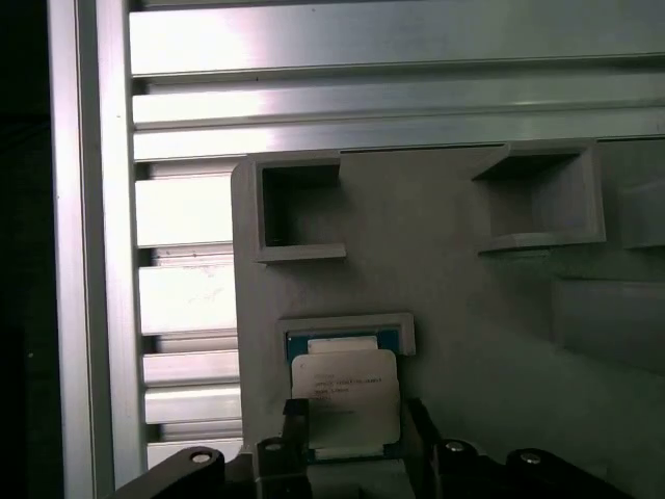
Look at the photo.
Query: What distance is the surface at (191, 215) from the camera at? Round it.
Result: approx. 19 cm
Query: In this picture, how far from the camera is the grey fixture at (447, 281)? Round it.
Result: approx. 18 cm
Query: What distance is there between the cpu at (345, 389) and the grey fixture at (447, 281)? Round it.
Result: approx. 7 cm
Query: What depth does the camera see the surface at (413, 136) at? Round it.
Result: approx. 19 cm
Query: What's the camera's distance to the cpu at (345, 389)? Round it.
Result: approx. 17 cm
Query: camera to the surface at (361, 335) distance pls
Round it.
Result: approx. 17 cm
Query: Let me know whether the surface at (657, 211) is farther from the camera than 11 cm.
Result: yes
